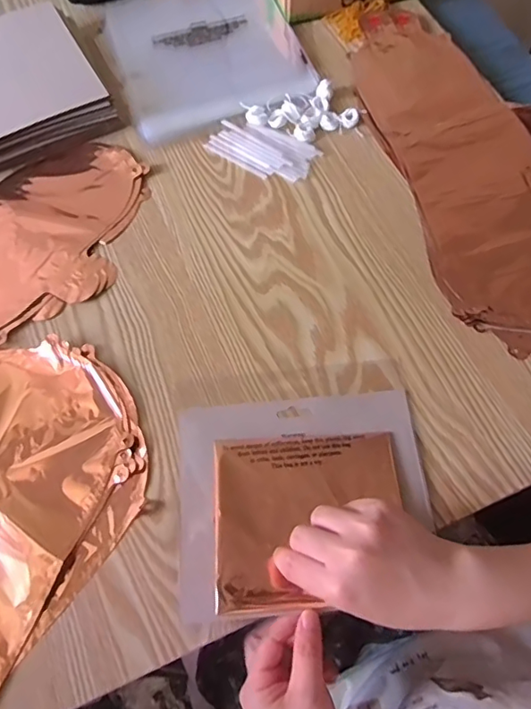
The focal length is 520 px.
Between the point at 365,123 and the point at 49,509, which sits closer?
the point at 49,509

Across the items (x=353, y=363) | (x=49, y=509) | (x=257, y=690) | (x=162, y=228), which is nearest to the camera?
(x=257, y=690)

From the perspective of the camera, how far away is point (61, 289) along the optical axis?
0.489m

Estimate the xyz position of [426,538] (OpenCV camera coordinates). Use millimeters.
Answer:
(107, 121, 342)

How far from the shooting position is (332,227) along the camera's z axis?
52.0cm

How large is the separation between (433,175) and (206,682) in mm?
585

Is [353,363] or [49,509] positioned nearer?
[49,509]

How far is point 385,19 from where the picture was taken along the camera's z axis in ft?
2.023

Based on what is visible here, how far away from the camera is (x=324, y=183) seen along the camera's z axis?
54.2 centimetres

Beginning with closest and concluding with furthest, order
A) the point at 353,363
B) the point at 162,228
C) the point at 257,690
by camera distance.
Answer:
the point at 257,690 → the point at 353,363 → the point at 162,228

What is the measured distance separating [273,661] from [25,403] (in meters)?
0.287

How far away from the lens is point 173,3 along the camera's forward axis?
25.32 inches

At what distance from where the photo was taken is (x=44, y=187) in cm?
53.7

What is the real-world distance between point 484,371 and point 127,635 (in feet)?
1.182

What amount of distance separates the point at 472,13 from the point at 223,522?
68.2 cm

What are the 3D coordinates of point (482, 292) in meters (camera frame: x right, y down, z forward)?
(0.202, -0.058, 0.482)

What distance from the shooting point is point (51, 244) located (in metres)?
0.511

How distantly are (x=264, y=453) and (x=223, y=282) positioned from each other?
0.172m

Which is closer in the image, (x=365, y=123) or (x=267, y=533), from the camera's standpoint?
(x=267, y=533)

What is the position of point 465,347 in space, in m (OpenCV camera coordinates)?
(0.180, -0.006, 0.467)

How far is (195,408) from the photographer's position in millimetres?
447

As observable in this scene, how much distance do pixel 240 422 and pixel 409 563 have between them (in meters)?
0.177

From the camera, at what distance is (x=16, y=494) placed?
1.363ft
